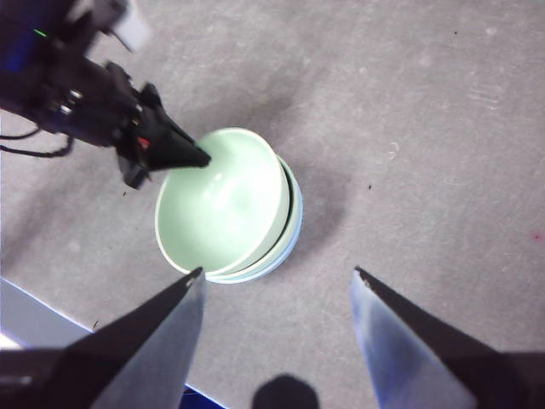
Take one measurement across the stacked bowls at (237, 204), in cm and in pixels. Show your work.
Physical span ≈ 13.3 cm
Opposite edges: (177, 270), (280, 158)
Span in the image = √((280 - 177)² + (270 - 158)²) = 152 px
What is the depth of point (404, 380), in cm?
9.3
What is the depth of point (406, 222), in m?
0.389
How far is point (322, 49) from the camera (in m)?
0.517
